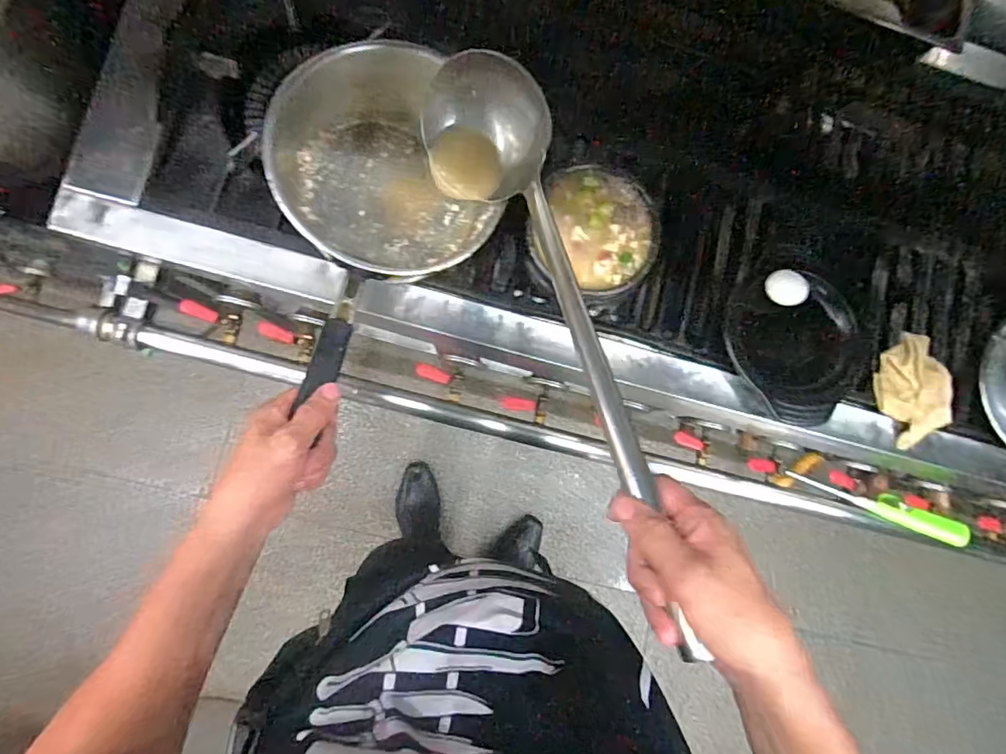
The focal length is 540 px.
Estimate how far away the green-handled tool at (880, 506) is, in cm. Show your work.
Opposite edges: (788, 470), (971, 540)
Physical span parallel to the image plane ≈ 27.6 cm
Span in pixels = √((971 − 788)² + (540 − 470)²) = 196 px
Distance = focal length × physical span ÷ span in pixels = 540 × 27.6 ÷ 196 = 76.0 cm
